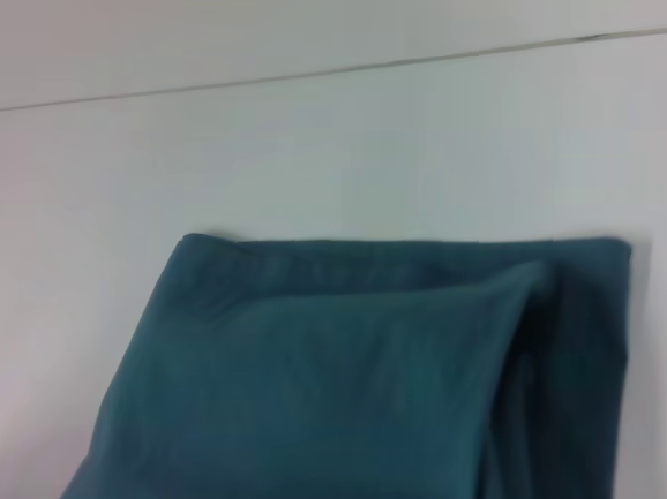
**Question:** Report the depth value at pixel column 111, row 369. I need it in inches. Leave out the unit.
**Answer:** 17.7

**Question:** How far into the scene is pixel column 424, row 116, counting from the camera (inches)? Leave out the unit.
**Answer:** 15.5

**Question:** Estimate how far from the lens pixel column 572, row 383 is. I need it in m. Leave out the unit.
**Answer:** 0.299

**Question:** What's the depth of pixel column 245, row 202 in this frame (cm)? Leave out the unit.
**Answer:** 44.3

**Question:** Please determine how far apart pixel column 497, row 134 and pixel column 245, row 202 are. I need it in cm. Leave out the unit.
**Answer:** 16.4

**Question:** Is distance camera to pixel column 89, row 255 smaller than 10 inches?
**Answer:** No

